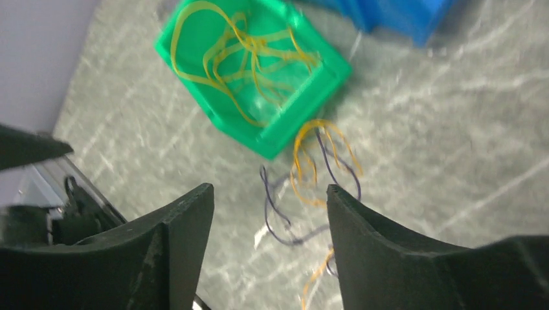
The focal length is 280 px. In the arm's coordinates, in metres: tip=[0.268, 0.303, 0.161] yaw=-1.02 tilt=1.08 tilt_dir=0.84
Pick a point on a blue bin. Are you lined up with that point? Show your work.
Blue bin: at (410, 16)
Where the gripper would land, going straight down: (346, 190)
Error right in the picture ~ 0.071 m
Error up in the picture ~ 0.133 m
Picture right, in the arm's axes = (cos(yaw), sin(yaw)) = (cos(-1.02), sin(-1.02)) = (0.523, -0.852)
Picture up, in the arm's axes = (-sin(yaw), cos(yaw)) = (0.852, 0.523)
Move = error right * picture right + error up * picture up = 0.071 * (0.523, -0.852) + 0.133 * (0.852, 0.523) = (0.150, 0.009) m
New position = tip + move = (0.268, 0.303) + (0.150, 0.009) = (0.418, 0.312) m
Distance to move = sqrt(0.150**2 + 0.009**2) = 0.150 m
Lined up (within 0.02 m)? 0.150 >= 0.02, so no
